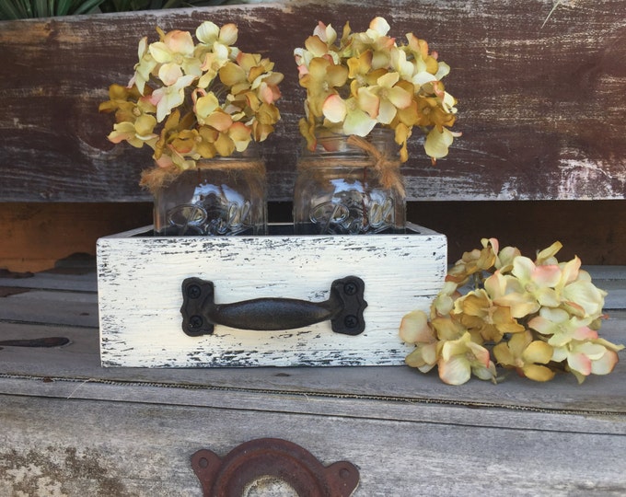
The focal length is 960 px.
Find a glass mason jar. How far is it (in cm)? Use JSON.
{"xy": [350, 186], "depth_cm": 68.1}
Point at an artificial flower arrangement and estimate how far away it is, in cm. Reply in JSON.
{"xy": [512, 319], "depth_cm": 60.3}
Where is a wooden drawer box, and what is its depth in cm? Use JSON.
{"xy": [252, 280], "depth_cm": 64.7}
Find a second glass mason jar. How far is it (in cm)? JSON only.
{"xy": [214, 200], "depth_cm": 68.6}
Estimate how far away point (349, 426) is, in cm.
60.2
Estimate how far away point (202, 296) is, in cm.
64.0
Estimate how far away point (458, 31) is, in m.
0.83
